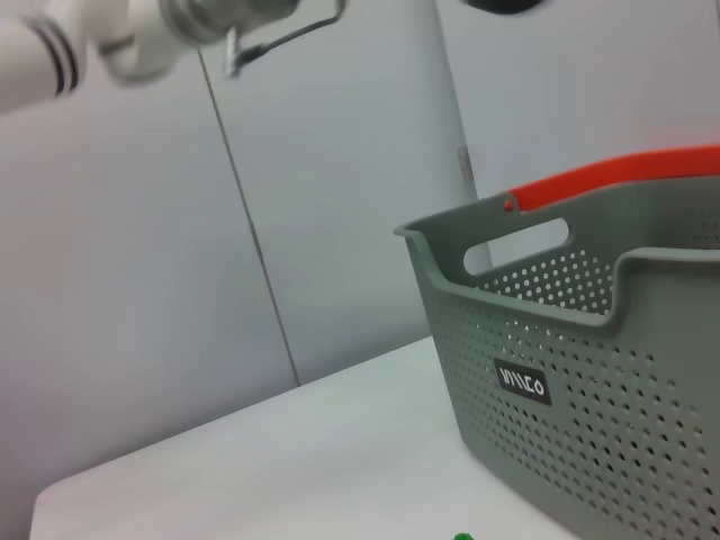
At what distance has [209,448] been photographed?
28.82 inches

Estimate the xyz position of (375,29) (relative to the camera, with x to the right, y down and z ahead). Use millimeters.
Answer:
(11, -309, 871)

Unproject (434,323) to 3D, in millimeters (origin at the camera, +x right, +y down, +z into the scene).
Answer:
(54, 40, 537)

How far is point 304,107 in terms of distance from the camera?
2.813 feet

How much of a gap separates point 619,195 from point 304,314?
434 millimetres

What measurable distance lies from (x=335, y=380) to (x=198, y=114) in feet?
1.180

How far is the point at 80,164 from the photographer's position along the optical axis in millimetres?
779

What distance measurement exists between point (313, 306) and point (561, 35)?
17.44 inches

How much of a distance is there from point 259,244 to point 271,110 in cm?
16.7

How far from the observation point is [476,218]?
602mm

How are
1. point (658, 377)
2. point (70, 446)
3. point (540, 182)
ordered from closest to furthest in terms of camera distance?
1. point (658, 377)
2. point (540, 182)
3. point (70, 446)

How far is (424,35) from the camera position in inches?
35.22

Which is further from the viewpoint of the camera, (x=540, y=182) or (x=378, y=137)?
(x=378, y=137)

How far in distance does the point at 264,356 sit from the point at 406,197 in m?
0.284

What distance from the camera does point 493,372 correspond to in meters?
0.460

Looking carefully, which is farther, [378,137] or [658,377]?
[378,137]

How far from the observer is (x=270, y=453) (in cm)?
67.4

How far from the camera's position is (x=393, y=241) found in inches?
36.46

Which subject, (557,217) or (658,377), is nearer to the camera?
(658,377)

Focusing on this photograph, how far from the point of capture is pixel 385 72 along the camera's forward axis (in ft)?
2.904

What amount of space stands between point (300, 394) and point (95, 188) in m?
0.337

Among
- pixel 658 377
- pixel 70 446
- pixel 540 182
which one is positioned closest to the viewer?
pixel 658 377

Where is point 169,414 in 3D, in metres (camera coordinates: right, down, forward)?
(-0.246, 0.177, 0.854)
